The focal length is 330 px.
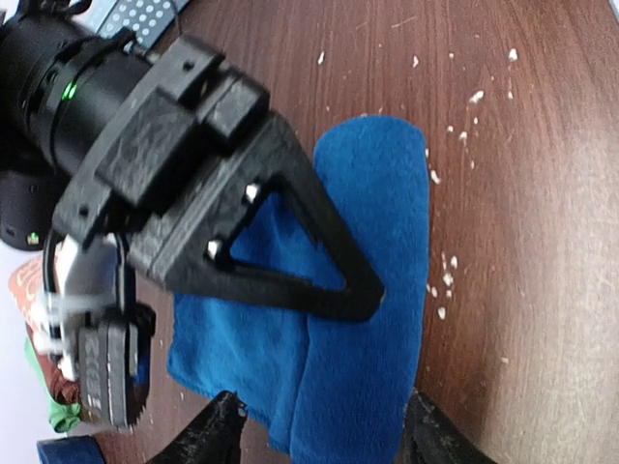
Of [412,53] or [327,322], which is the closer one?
[327,322]

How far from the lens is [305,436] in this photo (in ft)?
0.387

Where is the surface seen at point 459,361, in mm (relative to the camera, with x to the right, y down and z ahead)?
(62, 52, 127)

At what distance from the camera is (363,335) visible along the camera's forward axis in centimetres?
12.2

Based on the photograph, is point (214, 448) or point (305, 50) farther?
point (305, 50)

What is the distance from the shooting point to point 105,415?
97 mm

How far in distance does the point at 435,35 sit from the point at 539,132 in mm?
80

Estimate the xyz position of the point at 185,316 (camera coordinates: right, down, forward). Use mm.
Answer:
(-88, 49, 200)

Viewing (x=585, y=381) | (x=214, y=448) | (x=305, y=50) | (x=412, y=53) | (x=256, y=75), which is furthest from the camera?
(x=256, y=75)

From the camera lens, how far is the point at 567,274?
0.351 feet

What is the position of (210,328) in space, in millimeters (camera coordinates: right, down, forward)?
(-65, 52, 184)

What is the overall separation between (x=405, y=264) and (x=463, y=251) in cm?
2.9

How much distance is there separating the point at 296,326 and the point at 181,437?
8.7cm

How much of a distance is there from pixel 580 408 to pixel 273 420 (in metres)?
0.148

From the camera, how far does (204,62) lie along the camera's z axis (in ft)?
0.232

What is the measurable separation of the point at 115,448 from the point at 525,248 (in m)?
0.454

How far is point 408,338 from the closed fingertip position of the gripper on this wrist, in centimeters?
4.8

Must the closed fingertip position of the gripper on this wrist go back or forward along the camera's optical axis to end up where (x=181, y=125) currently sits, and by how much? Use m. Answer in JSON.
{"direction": "back", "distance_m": 0.021}

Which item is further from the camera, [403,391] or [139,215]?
[403,391]

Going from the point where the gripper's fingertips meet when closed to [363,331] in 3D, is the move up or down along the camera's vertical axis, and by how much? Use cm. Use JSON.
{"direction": "up", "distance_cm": 1.8}

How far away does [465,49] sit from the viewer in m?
0.138

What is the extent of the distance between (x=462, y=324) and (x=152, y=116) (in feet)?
0.448

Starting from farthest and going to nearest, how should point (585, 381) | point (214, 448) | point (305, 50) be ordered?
point (305, 50)
point (585, 381)
point (214, 448)

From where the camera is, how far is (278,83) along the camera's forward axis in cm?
20.4

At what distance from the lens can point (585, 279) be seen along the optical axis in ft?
0.335

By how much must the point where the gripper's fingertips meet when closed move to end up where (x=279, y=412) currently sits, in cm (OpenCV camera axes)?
(-2.0, 3.2, 5.3)

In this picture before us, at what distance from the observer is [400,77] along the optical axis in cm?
15.7
